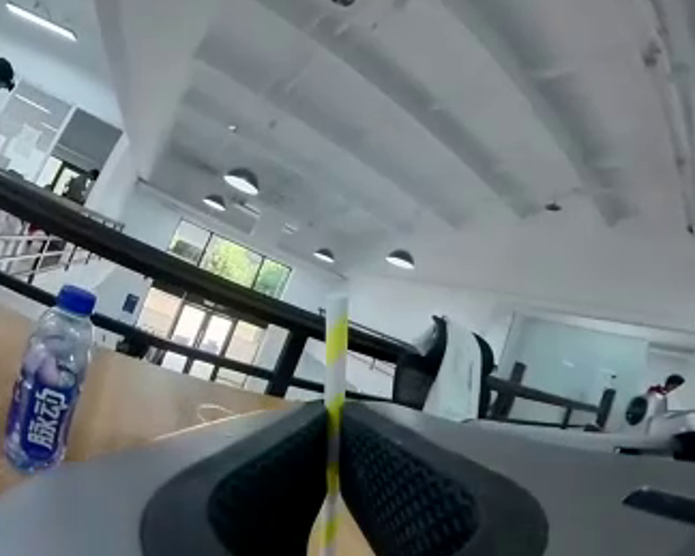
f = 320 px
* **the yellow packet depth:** not in the image
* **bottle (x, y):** (48, 381)
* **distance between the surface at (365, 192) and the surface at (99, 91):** 5.51 m
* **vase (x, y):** no vase in this image
